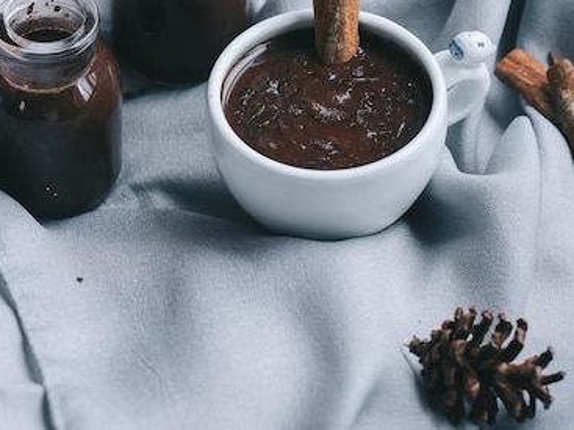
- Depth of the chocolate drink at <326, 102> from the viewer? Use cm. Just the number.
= 88.2
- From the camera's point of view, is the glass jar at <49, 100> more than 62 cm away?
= Yes
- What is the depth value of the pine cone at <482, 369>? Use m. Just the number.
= 0.829
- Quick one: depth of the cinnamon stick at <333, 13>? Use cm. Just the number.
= 89.3
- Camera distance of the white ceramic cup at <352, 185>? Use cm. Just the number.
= 85.1
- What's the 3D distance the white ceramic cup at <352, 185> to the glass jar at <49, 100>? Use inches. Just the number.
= 5.0
